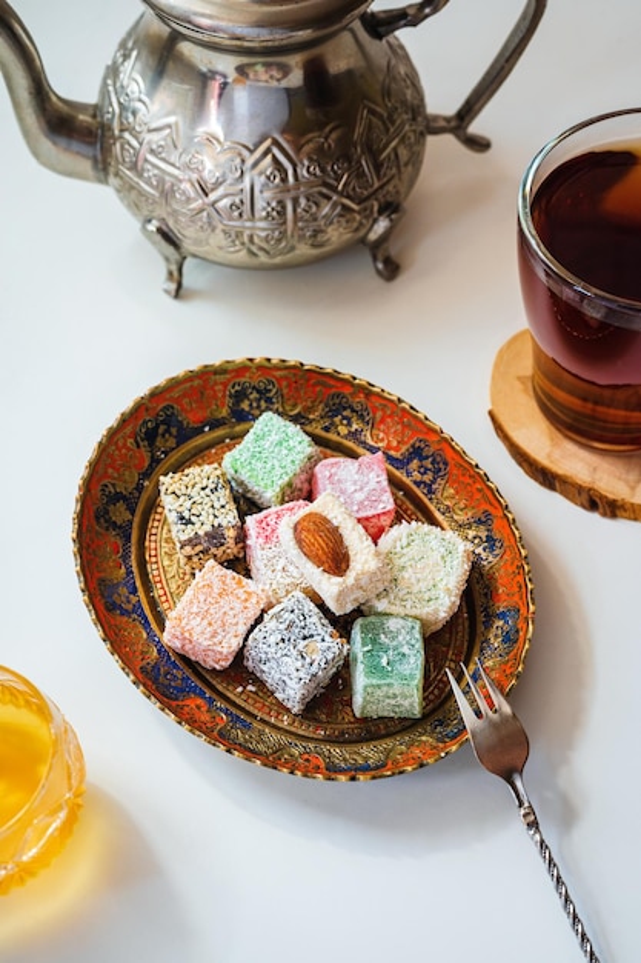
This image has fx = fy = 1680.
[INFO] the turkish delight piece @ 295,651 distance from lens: 560 millimeters
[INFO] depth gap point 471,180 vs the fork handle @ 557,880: 189 millimeters
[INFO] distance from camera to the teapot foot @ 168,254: 668 millimeters
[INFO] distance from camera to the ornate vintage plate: 599 millimeters
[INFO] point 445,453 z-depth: 623 millimeters
